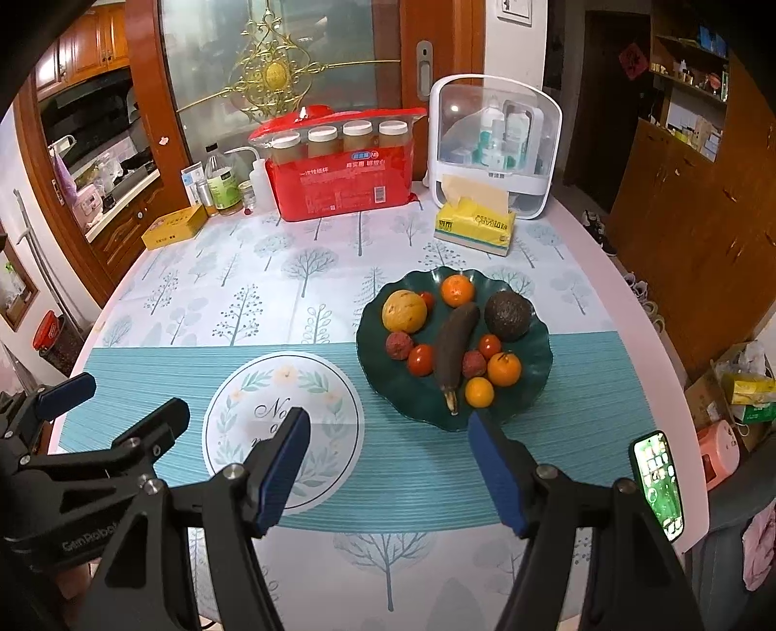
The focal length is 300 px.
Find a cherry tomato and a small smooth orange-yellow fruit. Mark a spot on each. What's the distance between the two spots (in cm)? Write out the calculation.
Cherry tomato: at (421, 356), depth ≈ 32.1 cm
Small smooth orange-yellow fruit: at (405, 312), depth ≈ 34.0 cm
Difference across the image ≈ 5.1 cm
Depth difference = 34.0 − 32.1 = 1.9 cm
Total distance = √(difference across the image² + depth difference²) = √(5.1² + 1.9²) = 5.4 cm
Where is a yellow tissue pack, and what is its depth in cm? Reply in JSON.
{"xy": [467, 222], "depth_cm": 46.1}
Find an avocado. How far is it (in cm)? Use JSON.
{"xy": [508, 312], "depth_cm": 32.5}
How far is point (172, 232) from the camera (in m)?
0.56
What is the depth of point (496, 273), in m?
0.45
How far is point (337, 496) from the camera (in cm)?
25.8
